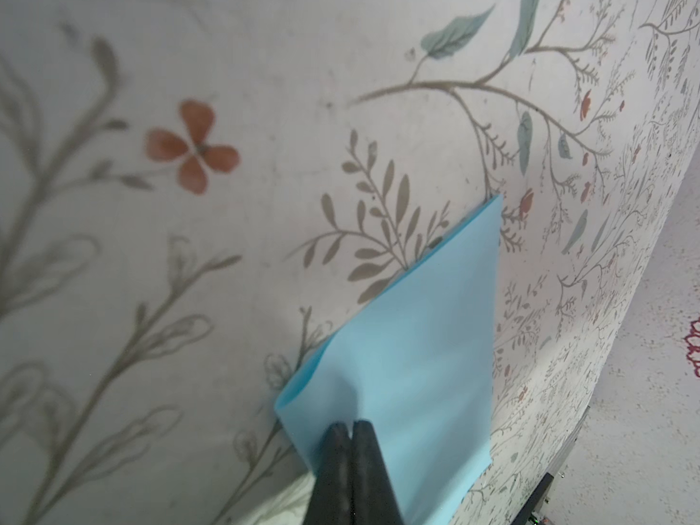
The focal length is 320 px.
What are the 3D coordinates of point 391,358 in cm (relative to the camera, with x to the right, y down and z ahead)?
(1.3, 2.8, 10.0)

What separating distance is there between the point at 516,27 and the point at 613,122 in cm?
12.8

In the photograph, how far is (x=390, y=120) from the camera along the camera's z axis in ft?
0.23

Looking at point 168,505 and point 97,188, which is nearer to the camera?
point 97,188

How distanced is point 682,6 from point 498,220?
208 mm

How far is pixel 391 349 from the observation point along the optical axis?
0.325ft

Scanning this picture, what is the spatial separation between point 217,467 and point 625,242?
1.321ft

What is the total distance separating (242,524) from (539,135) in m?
0.15

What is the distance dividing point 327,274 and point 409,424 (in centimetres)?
7.8

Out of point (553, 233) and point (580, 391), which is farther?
point (580, 391)

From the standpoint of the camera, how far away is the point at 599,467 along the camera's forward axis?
0.64 metres

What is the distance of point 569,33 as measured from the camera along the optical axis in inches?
4.41

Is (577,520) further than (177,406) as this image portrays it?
Yes

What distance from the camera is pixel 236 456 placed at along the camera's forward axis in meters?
0.07

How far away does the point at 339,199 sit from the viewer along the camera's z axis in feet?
0.23

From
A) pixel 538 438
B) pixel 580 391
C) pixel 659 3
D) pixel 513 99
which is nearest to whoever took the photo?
pixel 513 99

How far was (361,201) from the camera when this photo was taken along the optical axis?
7.4 centimetres

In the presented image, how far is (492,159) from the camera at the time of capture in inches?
4.12

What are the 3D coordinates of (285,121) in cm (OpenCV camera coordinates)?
(-1.1, -2.3, 5.6)

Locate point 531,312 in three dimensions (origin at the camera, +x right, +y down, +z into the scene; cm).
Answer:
(10.5, 2.7, 18.6)

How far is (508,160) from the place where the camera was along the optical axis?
112 millimetres

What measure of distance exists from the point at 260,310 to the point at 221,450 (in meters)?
0.03

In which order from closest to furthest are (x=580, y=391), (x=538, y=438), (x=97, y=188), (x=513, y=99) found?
(x=97, y=188)
(x=513, y=99)
(x=538, y=438)
(x=580, y=391)
